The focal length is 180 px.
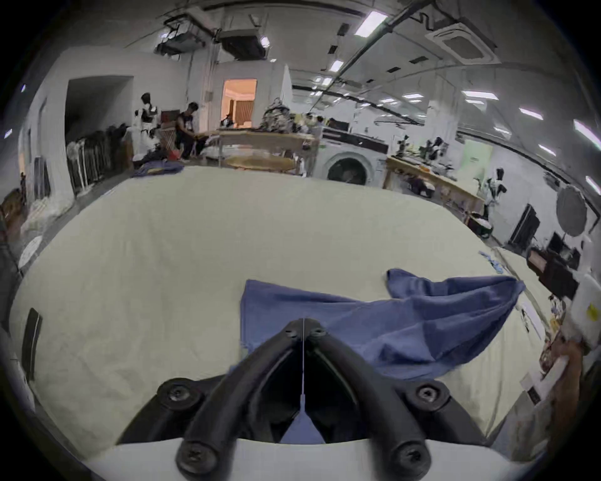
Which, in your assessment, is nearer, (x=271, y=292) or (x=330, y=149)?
(x=271, y=292)

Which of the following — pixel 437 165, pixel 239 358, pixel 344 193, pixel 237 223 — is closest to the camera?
pixel 239 358

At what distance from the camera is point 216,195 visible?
547 mm

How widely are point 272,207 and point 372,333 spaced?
43.8 centimetres

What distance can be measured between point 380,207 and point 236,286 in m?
0.667

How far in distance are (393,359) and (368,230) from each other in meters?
0.390

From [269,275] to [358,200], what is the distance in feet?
1.821

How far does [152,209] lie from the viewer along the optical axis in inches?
16.37

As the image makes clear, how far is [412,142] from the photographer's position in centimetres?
528.5

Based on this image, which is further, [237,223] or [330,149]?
[330,149]

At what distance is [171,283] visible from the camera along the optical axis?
254mm

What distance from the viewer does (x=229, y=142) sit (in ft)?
4.299

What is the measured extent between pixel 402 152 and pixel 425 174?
5.381 m

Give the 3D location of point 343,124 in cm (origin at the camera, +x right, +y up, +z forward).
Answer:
(181.2, 498.6, 645.7)

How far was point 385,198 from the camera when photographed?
0.844m

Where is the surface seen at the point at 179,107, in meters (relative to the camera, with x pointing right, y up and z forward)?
(-3.652, 4.018, 3.547)

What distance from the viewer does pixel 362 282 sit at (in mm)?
348

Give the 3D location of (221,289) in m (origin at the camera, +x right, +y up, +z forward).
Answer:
(-0.133, -0.082, 0.274)

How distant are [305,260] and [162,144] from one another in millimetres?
4546

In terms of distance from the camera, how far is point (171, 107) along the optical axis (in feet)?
10.670

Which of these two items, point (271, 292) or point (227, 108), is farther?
point (227, 108)

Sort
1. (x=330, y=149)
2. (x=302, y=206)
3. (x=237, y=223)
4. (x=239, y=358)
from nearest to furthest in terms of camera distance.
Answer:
(x=239, y=358), (x=237, y=223), (x=302, y=206), (x=330, y=149)

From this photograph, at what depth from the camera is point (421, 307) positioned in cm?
27.7
